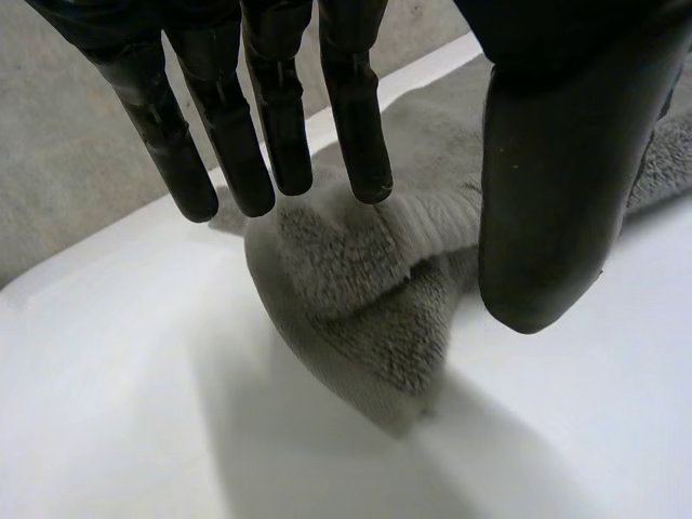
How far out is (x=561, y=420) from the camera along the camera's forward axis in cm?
14.1

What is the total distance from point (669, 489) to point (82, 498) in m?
0.218

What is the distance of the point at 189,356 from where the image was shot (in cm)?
24.3

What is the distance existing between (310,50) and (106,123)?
12.72 inches

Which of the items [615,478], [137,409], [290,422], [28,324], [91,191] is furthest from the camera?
[91,191]

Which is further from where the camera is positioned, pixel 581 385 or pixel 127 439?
pixel 127 439

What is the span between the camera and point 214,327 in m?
0.257

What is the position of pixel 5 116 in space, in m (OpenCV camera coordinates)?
(-0.431, -0.186, 0.532)

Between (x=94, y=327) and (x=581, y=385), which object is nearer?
(x=581, y=385)

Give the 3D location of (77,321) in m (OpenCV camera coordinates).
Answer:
(-0.218, 0.047, 0.341)

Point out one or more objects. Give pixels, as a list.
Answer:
- towel (357, 293)

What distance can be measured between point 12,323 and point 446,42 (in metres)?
0.775

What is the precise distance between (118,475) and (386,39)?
734 mm

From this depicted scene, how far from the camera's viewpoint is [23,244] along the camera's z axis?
23.01 inches

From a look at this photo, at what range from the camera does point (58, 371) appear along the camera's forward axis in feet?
0.930

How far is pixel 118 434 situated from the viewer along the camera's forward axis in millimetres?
209

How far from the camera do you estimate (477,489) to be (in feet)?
0.433

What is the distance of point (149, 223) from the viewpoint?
1.700 ft
